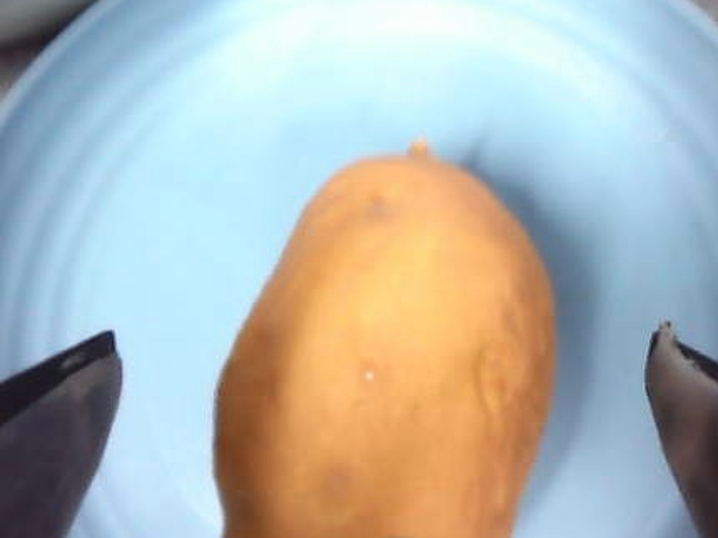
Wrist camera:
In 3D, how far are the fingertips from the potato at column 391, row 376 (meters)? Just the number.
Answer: 0.011
